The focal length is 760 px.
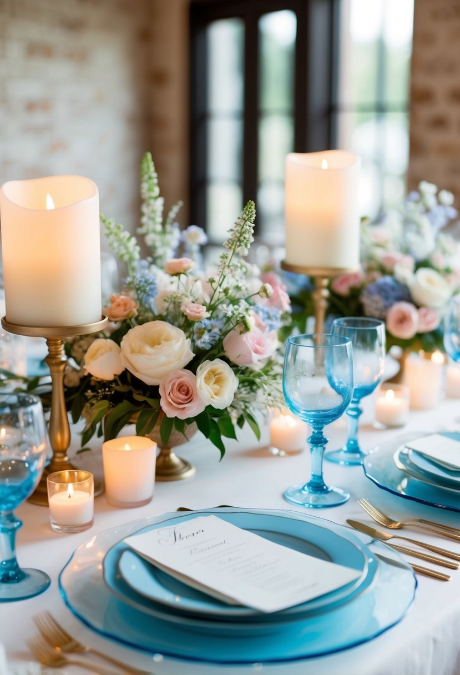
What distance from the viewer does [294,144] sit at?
4695mm

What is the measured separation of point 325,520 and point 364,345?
1.31 feet

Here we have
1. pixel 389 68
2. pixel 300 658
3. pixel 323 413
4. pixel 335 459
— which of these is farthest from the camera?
pixel 389 68

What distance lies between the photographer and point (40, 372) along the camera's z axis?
1.68 meters

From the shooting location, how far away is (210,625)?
71cm

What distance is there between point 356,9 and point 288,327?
3.20m

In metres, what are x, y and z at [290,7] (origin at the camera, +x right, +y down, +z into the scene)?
(0.36, -1.97, 4.52)

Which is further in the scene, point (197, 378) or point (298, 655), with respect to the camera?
point (197, 378)

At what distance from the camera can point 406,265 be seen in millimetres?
1773

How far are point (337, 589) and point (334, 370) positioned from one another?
0.35 metres

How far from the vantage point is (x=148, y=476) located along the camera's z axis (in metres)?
1.08

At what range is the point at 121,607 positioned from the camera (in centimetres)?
77

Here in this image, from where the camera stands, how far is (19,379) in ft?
4.68

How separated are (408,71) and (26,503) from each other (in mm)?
3716

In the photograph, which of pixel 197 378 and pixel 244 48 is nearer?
pixel 197 378

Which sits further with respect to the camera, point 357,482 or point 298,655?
point 357,482

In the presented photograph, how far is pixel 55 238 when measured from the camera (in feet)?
3.52

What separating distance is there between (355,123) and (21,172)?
6.62 ft

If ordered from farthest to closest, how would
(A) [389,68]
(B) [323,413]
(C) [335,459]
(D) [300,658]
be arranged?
1. (A) [389,68]
2. (C) [335,459]
3. (B) [323,413]
4. (D) [300,658]

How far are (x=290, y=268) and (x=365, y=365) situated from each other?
392 mm

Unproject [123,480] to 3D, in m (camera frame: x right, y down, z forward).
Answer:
(-0.15, 0.20, 1.06)

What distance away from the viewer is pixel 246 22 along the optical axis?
189 inches

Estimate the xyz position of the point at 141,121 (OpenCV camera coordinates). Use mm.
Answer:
(-622, -1511, 5305)
